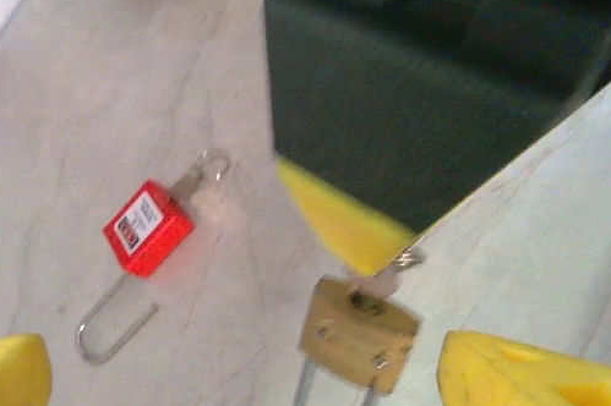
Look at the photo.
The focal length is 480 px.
Operator: If every pixel's x is replaced by image width minus x, does the brass padlock @ (359, 333) then sit to the right or left of the red padlock @ (149, 230)?
A: right
B: left
Robot: B
Operator: Which side of the gripper, right or left, faces away from the red padlock @ (149, 230) in the camera image?
A: left
B: right
Robot: B
Operator: Which fits the blank to make this true, closer to or farther from: 'the red padlock @ (149, 230) is ___ the camera than the brass padlock @ (359, 333)'?
A: farther from
B: closer to
Robot: A
Operator: Reading the picture downward from its upper edge, which comes last, the brass padlock @ (359, 333) or the red padlock @ (149, 230)?
A: the brass padlock
B: the red padlock
Robot: A
Operator: Moving the brass padlock @ (359, 333) and the red padlock @ (149, 230) only sideways so that one eclipses the other as seen from the camera, which does the eclipsing, the red padlock @ (149, 230) or the brass padlock @ (359, 333)?
A: the red padlock
B: the brass padlock
Robot: B
